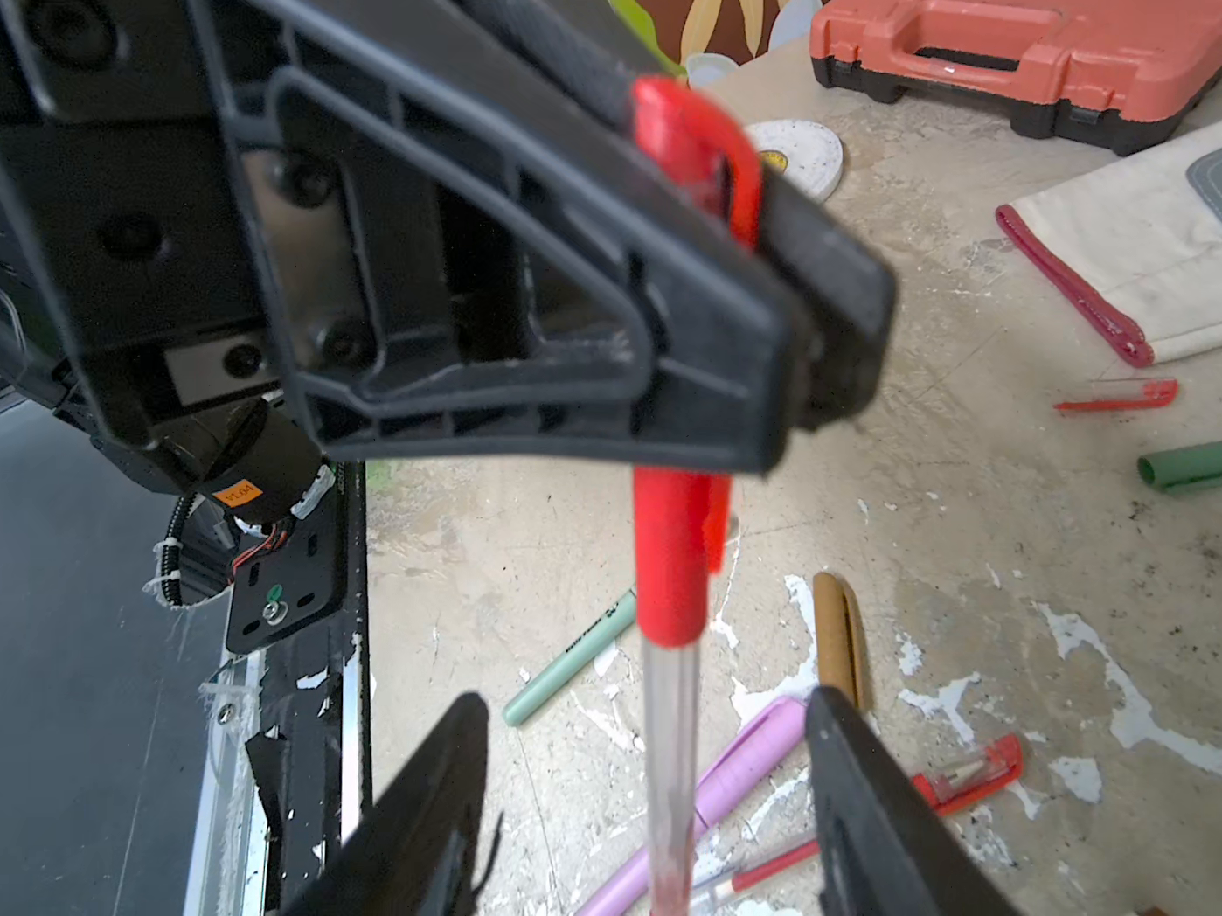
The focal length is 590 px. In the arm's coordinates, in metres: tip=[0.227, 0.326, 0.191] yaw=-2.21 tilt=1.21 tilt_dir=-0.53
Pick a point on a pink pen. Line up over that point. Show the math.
Pink pen: pixel (730, 765)
Spot straight below the gripper: (765, 859)
Offset right in the image ≈ -0.009 m
Offset up in the image ≈ 0.028 m
Image right, in the arm's axes = (cos(yaw), sin(yaw)) = (cos(-2.21), sin(-2.21)) = (-0.597, -0.803)
Image up, in the arm's axes = (-sin(yaw), cos(yaw)) = (0.803, -0.597)
Move = offset right × image right + offset up × image up = -0.009 × (-0.597, -0.803) + 0.028 × (0.803, -0.597) = (0.028, -0.009) m
New position = tip + move = (0.227, 0.326) + (0.028, -0.009) = (0.255, 0.317) m
Length of the move = √(0.028² + (-0.009)²) = 0.029 m
Lined up to begin with (within 0.02 m)? 0.029 ≥ 0.02, so no
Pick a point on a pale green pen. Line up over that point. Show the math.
Pale green pen: pixel (572, 662)
Spot straight below the gripper: (765, 859)
Offset right in the image ≈ -0.081 m
Offset up in the image ≈ 0.072 m
Image right, in the arm's axes = (cos(yaw), sin(yaw)) = (cos(-2.21), sin(-2.21)) = (-0.597, -0.803)
Image up, in the arm's axes = (-sin(yaw), cos(yaw)) = (0.803, -0.597)
Move = offset right × image right + offset up × image up = -0.081 × (-0.597, -0.803) + 0.072 × (0.803, -0.597) = (0.106, 0.022) m
New position = tip + move = (0.227, 0.326) + (0.106, 0.022) = (0.333, 0.348) m
Length of the move = √(0.106² + 0.022²) = 0.108 m
Lined up to begin with (within 0.02 m)? 0.108 ≥ 0.02, so no
